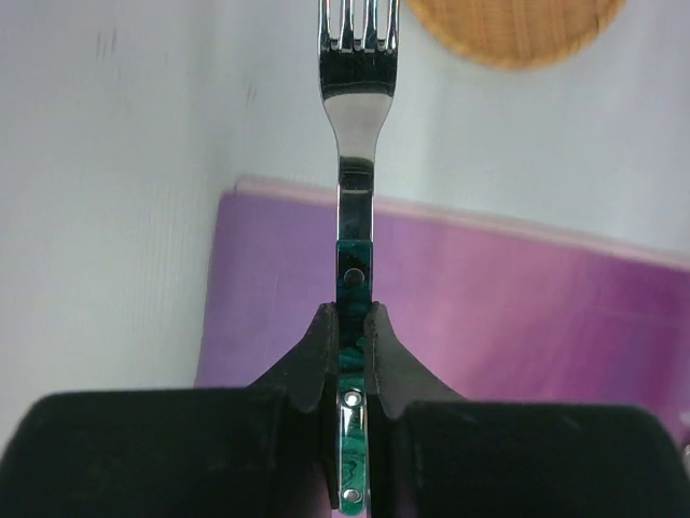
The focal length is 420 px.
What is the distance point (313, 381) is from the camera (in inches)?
3.19

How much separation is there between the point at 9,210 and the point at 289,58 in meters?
0.211

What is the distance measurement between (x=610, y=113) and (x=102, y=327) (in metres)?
0.408

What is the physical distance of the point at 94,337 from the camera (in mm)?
299

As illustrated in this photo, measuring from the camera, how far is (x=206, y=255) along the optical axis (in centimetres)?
29.7

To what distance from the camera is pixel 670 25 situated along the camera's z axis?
310 millimetres

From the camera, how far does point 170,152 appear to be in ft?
0.922

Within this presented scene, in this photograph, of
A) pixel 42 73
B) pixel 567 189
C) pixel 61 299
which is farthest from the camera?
pixel 567 189

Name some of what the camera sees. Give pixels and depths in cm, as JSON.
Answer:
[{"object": "fork", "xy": [356, 163], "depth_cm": 12.5}]

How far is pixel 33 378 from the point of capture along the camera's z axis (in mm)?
299

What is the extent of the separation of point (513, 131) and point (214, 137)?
215 millimetres

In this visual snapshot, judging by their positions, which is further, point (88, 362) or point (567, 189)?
point (567, 189)

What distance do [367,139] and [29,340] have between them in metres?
0.301

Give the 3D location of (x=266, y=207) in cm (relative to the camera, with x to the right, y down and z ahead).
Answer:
(-5.9, -3.6, 29.6)

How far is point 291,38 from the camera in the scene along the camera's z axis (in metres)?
0.277

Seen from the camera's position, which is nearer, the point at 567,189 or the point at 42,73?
the point at 42,73

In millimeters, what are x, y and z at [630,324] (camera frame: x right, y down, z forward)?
(240, 55, 357)

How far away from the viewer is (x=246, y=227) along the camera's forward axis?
0.297 metres
